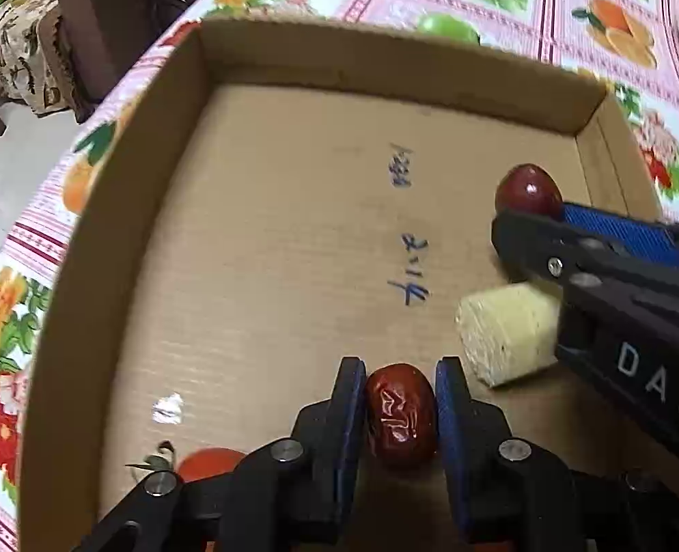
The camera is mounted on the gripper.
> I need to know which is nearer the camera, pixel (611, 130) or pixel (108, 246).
pixel (108, 246)
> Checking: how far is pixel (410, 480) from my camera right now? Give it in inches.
4.7
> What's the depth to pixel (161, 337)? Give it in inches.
5.5
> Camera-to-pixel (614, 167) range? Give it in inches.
6.2
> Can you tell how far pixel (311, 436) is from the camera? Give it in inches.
3.4
